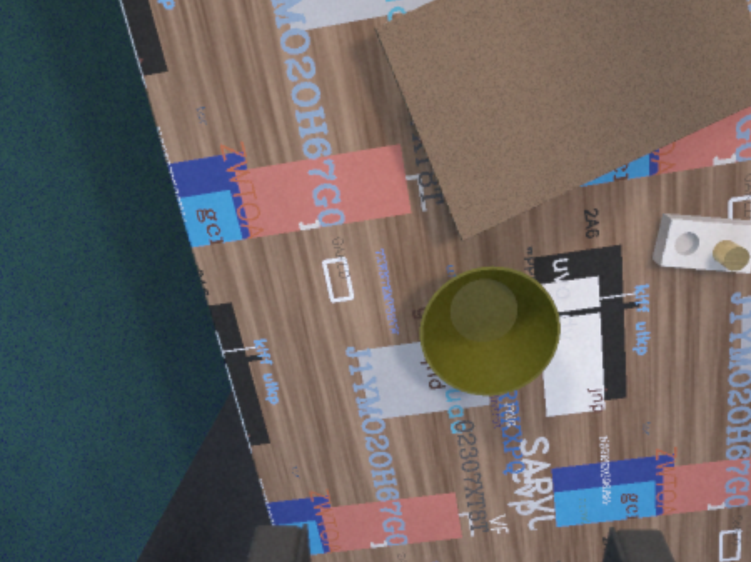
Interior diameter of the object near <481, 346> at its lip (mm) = 88
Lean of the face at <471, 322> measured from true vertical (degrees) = 90
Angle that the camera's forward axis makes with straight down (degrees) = 18
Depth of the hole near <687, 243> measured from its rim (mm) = 9
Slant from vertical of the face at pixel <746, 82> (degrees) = 79
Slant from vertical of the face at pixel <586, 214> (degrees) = 90
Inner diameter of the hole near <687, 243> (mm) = 16
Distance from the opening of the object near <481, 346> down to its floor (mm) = 42
